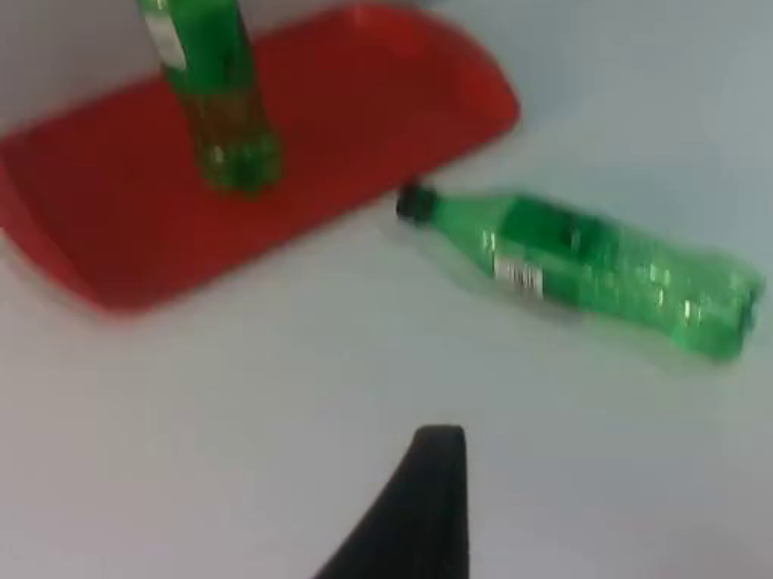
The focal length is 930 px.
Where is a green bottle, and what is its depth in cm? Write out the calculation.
Location: (557, 253)
Opposite edges: (399, 197), (752, 318)
Apparent size = sqrt((752 - 399)^2 + (318 - 197)^2) = 373 px
True size: about 24.1 cm
Distance = focal length * true size / apparent size = 930 * 24.1 / 373 = 60.1 cm
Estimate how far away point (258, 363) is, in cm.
56.6
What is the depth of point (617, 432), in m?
0.518
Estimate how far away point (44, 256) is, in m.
0.602
